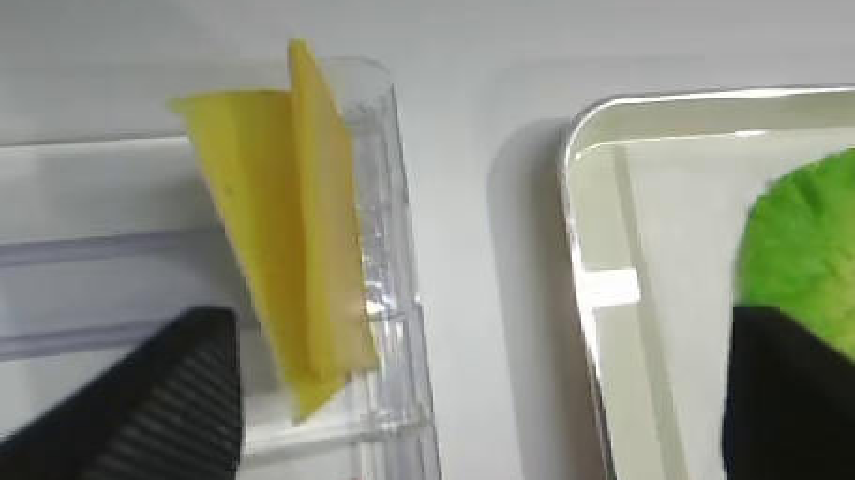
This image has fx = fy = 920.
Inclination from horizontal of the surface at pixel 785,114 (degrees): 69 deg
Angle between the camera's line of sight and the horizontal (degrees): 75 deg
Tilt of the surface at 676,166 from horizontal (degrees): 1 deg
